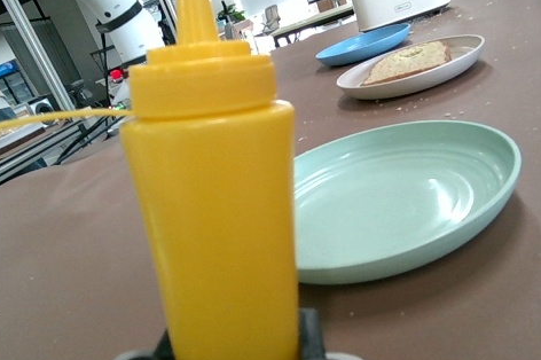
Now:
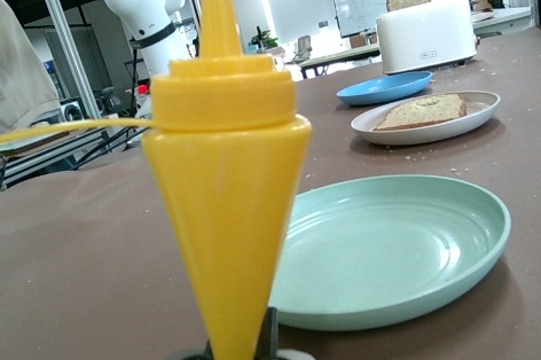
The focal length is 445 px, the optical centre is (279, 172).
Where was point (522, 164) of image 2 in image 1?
[515, 100]
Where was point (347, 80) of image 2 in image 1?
[324, 42]
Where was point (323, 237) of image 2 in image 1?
[328, 195]
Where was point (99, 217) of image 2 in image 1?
[92, 206]
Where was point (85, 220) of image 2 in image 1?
[78, 212]
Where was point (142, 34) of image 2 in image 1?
[108, 17]
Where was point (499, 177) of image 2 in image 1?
[495, 115]
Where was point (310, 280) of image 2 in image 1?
[322, 238]
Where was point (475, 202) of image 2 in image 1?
[478, 140]
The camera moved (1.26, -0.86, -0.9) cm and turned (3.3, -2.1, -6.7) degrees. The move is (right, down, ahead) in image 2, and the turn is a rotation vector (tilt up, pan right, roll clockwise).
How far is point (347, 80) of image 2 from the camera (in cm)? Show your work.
In image 1: (324, 42)
Lens distortion: small
With the camera's turn undone = (324, 42) rotated by (-3.3, 2.1, 6.7) degrees = (353, 76)
Parallax in x = 353 − 347 = 6 px, too small to triangulate
Depth by eye ≈ 132.7 cm
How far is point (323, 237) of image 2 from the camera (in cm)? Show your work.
In image 1: (328, 195)
Lens distortion: small
With the camera's turn undone = (328, 195) rotated by (-3.3, 2.1, 6.7) degrees = (340, 228)
Parallax in x = 340 − 323 = 17 px
Pixels from centre = 340 − 279 = 61 px
Depth = (focal length × move right − pixels from centre × move ahead) ÷ parallax = (445 × 1.26 − 61 × (-0.9)) ÷ 17 = (560.7 − (-54.9)) ÷ 17 = 615.6 ÷ 17 = 36.2 cm
